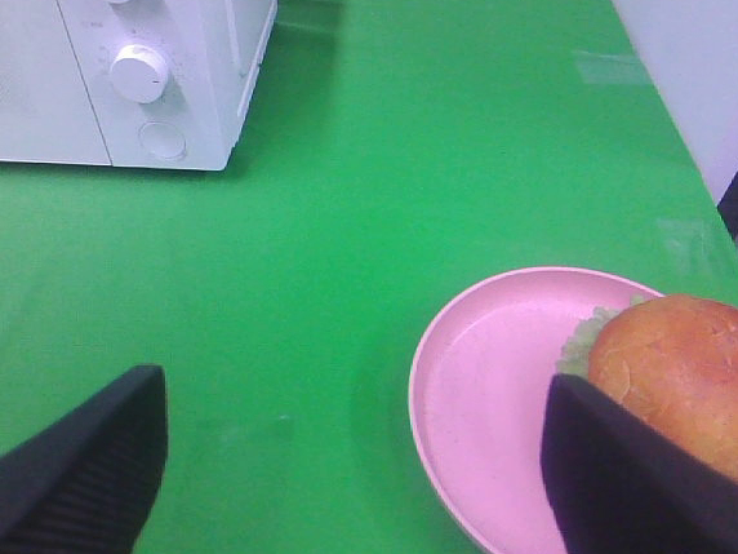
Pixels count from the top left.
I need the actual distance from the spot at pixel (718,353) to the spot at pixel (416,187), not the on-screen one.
0.285 m
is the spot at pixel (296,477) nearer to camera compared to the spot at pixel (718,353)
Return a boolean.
False
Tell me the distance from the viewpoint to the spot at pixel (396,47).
0.679 m
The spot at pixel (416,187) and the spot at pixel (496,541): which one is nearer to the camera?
The spot at pixel (496,541)
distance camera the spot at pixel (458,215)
0.513 m
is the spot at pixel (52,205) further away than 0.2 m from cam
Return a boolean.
True
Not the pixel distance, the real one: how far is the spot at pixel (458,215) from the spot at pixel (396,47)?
0.260 m
